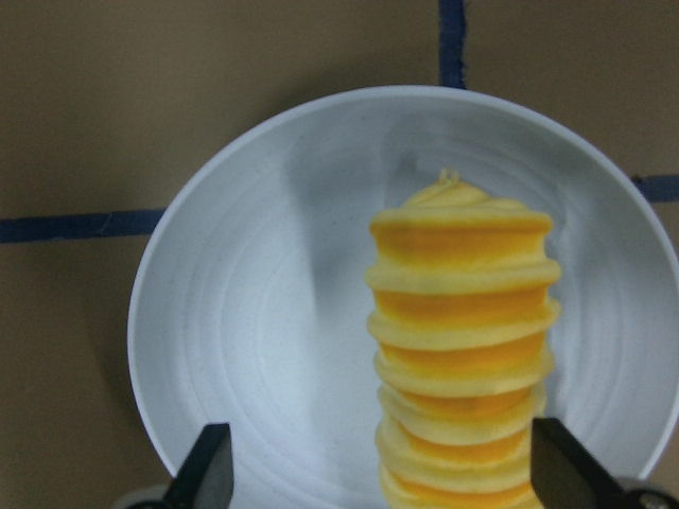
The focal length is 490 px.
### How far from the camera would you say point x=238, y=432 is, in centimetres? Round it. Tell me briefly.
From the viewpoint of this photo, point x=238, y=432 is 21 cm away.

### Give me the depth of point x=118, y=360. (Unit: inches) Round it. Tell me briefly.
The z-distance from the camera to point x=118, y=360 is 8 in.

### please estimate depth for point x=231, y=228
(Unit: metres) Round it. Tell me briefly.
Point x=231, y=228 is at a depth of 0.19 m.

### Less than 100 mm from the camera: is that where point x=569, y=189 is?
nope

